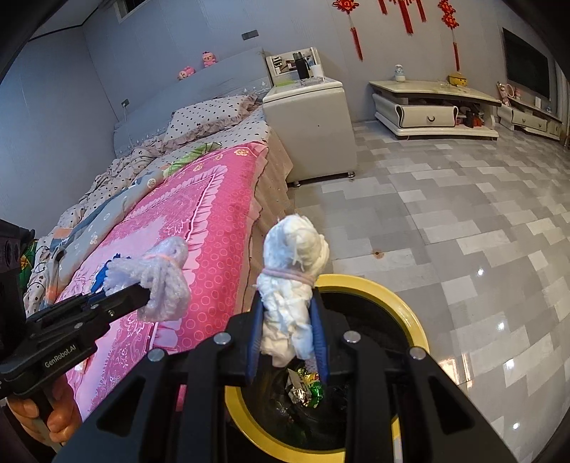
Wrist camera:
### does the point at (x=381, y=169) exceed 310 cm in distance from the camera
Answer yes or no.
no

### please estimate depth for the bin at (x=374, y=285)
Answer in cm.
The depth is 29.5 cm.

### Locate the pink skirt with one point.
I don't see the pink skirt anywhere in the frame.

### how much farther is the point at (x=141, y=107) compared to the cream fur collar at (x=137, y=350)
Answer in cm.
I can't see the cream fur collar here.

